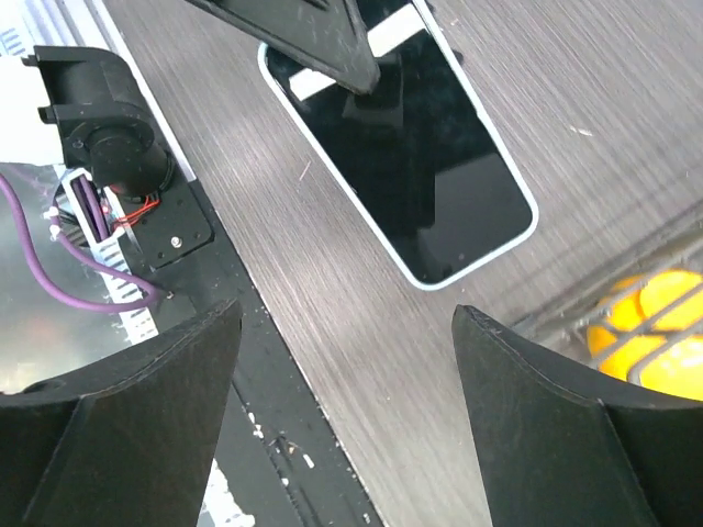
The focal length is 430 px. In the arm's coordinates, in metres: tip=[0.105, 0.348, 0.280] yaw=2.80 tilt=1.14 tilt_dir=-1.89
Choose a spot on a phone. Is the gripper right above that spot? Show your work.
Phone: at (413, 148)
Going straight down, the gripper lands at: (362, 354)
Offset right in the picture ≈ 0.030 m
Offset up in the picture ≈ 0.086 m
Picture right, in the arm's axes = (cos(yaw), sin(yaw)) = (cos(2.80), sin(2.80)) = (-0.942, 0.335)
Picture up, in the arm's axes = (-sin(yaw), cos(yaw)) = (-0.335, -0.942)
Move = offset right × picture right + offset up × picture up = 0.030 × (-0.942, 0.335) + 0.086 × (-0.335, -0.942) = (-0.057, -0.071) m
Target = tip + move = (0.105, 0.348) + (-0.057, -0.071) = (0.048, 0.277) m
Distance to move = √((-0.057)² + (-0.071)²) = 0.091 m
Lined up (within 0.02 m)? 0.091 ≥ 0.02, so no
